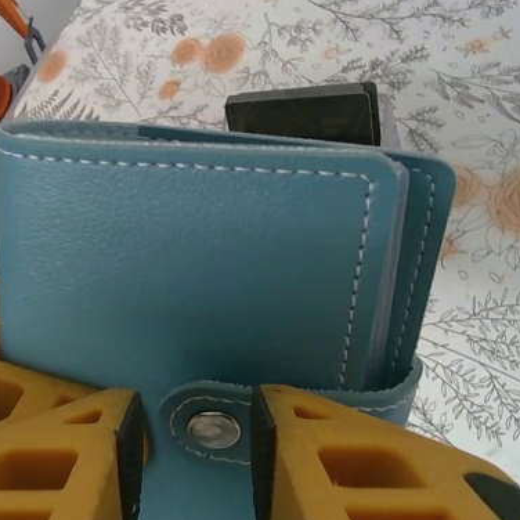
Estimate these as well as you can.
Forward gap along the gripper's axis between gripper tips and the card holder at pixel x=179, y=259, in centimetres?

About 0.8 cm.

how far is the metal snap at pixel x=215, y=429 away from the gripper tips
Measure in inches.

About 0.3 in.

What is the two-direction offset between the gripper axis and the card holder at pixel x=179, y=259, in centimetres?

0.3 cm to the left; 2.6 cm up.

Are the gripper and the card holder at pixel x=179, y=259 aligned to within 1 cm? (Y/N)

N.

